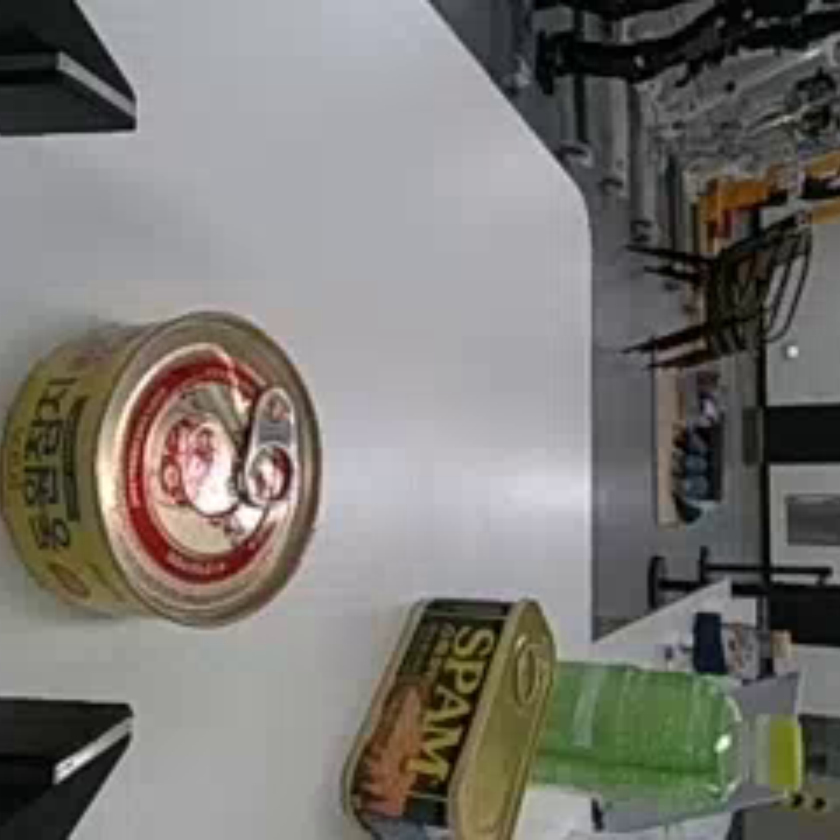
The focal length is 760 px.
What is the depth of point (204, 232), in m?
0.223
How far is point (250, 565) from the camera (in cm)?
19.6
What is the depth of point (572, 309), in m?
0.538
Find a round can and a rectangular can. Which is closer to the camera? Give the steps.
Round can: at (162, 453), depth ≈ 17.2 cm
Rectangular can: at (449, 736), depth ≈ 27.4 cm
Compare the depths: 17.2 < 27.4
Closer to the camera: round can
